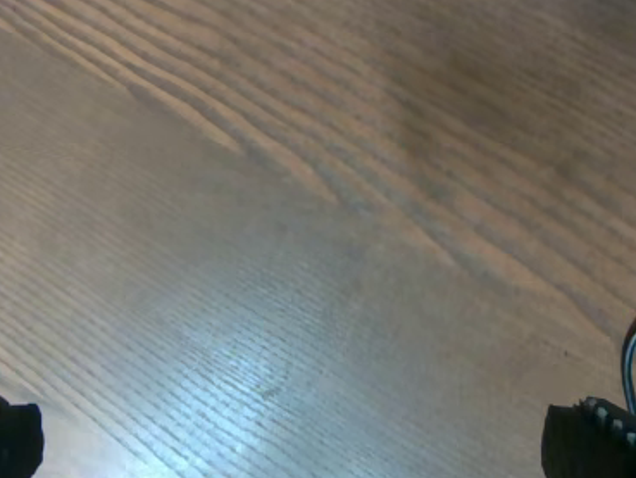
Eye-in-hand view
<question>the depth at the surface at (362,50) in centimeters? No need to be exact.</question>
<answer>31 centimeters</answer>
<question>How far away from the viewer does the surface at (390,213) sit in centimeters? No need to be exact.</question>
<answer>30 centimeters</answer>
<question>depth of the surface at (266,244)
[centimeters] No need to be exact.</question>
<answer>31 centimeters</answer>
